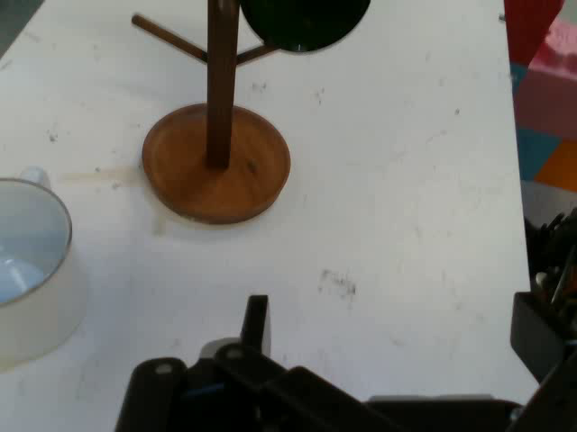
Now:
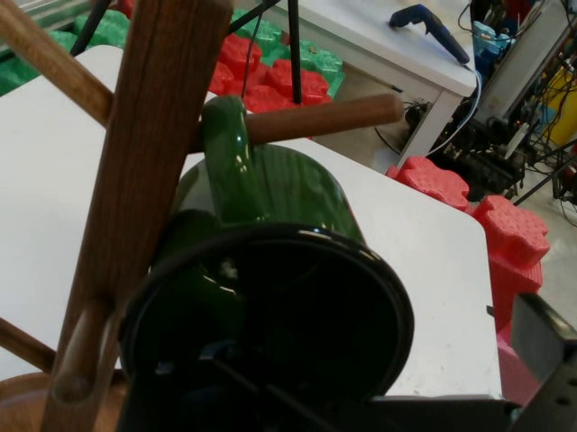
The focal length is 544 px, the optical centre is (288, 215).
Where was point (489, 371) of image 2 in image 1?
[500, 60]
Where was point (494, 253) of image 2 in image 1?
out of view
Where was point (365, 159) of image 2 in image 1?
out of view
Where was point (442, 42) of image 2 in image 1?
out of view
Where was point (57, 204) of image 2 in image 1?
[155, 13]
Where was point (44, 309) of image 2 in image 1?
[175, 77]
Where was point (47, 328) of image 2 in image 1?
[182, 88]
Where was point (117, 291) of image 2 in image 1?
out of view
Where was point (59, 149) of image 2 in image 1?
out of view
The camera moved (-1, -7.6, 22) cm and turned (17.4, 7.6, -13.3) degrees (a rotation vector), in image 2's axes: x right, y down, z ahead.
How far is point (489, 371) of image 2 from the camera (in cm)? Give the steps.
Match in image 1: (500, 60)
Lens distortion: small
Without the rotation = (500, 60) rotated by (-17.4, -7.6, 13.3) degrees = (426, 272)
Parallax in y = 272 - 371 = -99 px
Pixels from centre = 272 - 215 = 57 px
Depth = (focal length × move down - pixels from centre × move ahead) / parallax = (544 × (-7.6) - 57 × 22) / (-99) = (-4134.4 - 1254) / (-99) = -5388.4 / (-99) = 54.4 cm
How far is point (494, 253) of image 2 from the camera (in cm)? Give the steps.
Match in image 1: out of view, so can't triangulate
Estimated depth ≈ 91.4 cm
